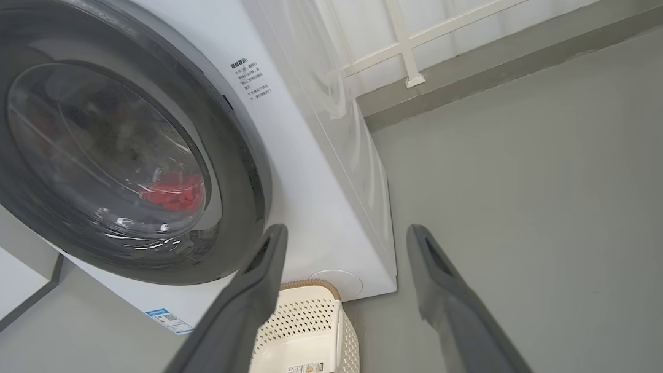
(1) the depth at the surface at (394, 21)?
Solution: about 105.4 cm
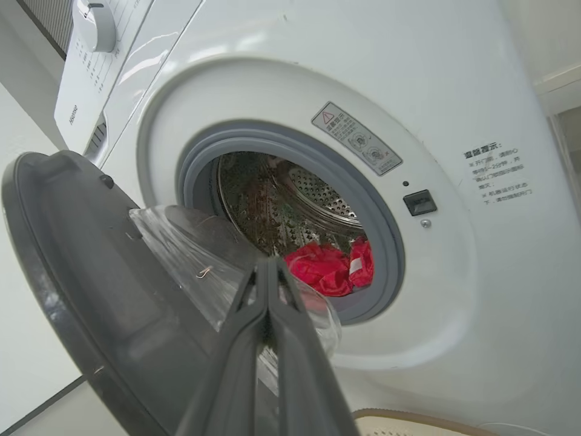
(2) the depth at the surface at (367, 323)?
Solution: about 43.4 cm
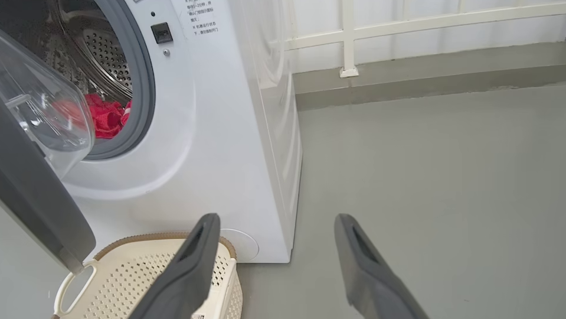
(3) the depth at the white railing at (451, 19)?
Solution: about 105.2 cm
